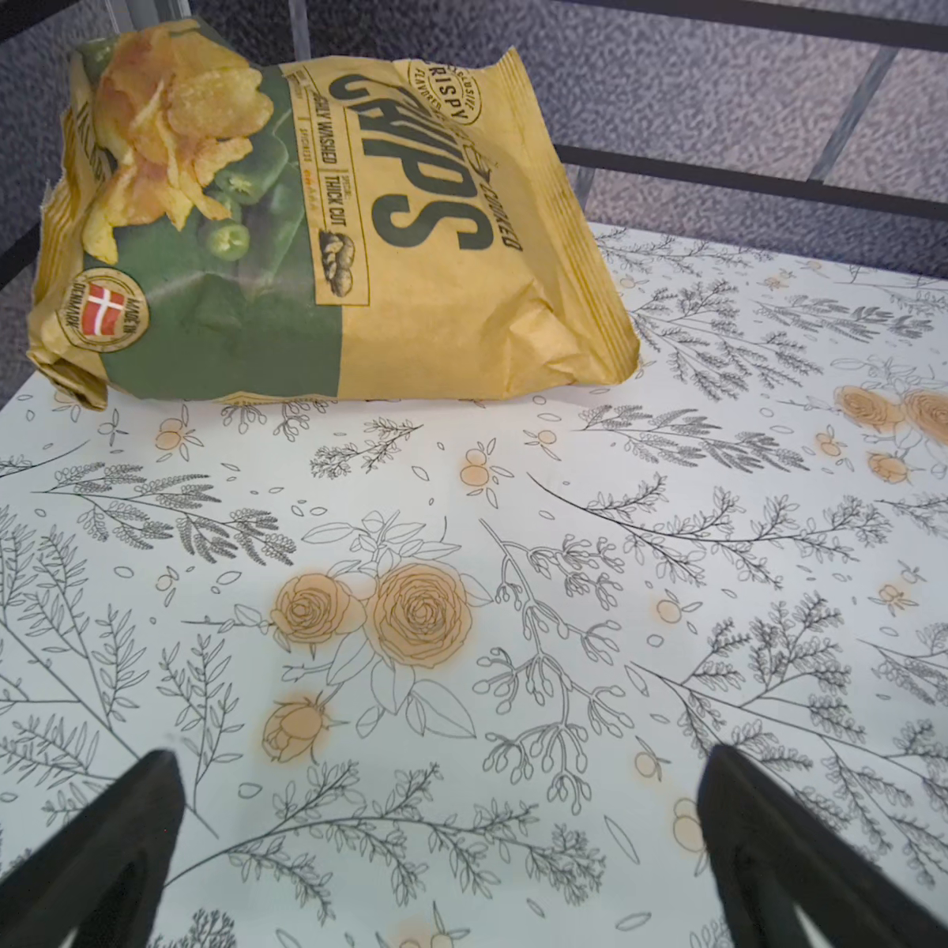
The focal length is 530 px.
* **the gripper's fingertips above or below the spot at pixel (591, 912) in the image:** above
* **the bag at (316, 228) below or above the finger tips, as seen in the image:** above
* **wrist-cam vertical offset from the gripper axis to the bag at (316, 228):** 7.4 centimeters up
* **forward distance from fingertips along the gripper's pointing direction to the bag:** 15.9 centimeters
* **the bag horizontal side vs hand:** left
